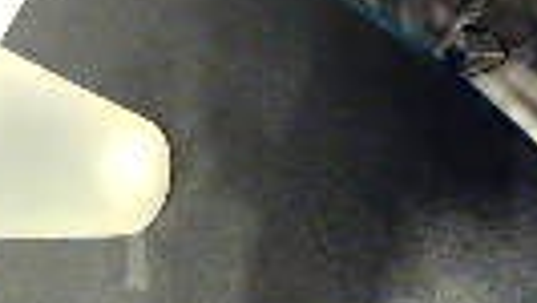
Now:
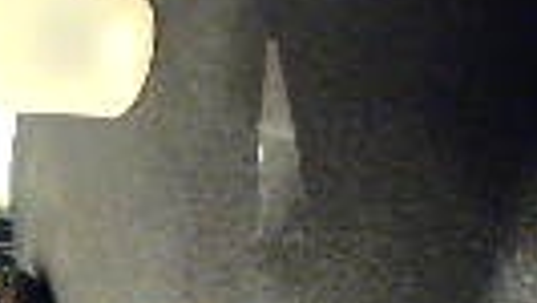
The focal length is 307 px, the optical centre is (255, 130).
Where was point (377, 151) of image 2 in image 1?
[171, 253]
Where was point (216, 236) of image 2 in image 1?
[106, 288]
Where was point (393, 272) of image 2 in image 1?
out of view
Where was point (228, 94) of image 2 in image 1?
hidden
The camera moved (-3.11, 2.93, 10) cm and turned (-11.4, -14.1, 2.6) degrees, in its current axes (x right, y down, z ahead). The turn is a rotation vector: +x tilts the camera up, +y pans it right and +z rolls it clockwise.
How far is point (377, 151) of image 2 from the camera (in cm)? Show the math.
Same point in image 1: (171, 253)
Lens distortion: too large to triangulate
Estimated depth ≈ 7.0 cm
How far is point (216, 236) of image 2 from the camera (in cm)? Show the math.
Same point in image 1: (106, 288)
Lens distortion: too large to triangulate
Estimated depth ≈ 10.6 cm
